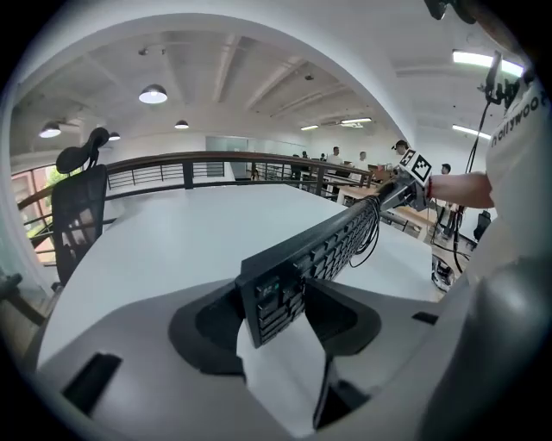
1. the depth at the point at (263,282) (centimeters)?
About 8 centimeters.
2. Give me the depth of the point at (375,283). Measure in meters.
Estimated at 0.19 meters.
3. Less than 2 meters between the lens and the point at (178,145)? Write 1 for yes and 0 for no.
0
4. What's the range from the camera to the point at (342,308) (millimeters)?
Its depth is about 61 millimeters.
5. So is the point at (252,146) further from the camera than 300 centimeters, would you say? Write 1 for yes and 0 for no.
1
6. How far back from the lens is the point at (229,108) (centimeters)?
Around 447 centimeters.
